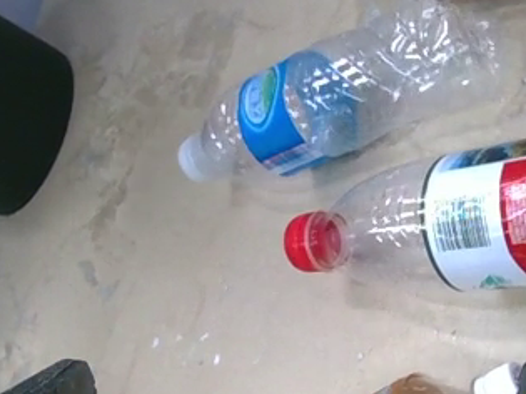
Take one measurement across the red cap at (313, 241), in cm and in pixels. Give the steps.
True size ~ 3.1 cm
Edge pixels: (313, 212), (313, 271)
Size in pixels = 271 - 212 = 59 px
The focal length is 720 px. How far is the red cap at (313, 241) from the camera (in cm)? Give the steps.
Distance from the camera = focal length * true size / size in pixels = 720 * 3.1 / 59 = 37.8 cm
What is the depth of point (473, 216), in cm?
28.9
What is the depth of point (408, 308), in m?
0.380
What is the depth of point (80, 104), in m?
0.692
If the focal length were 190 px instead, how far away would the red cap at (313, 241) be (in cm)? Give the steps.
Distance from the camera = focal length * true size / size in pixels = 190 * 3.1 / 59 = 10.0 cm
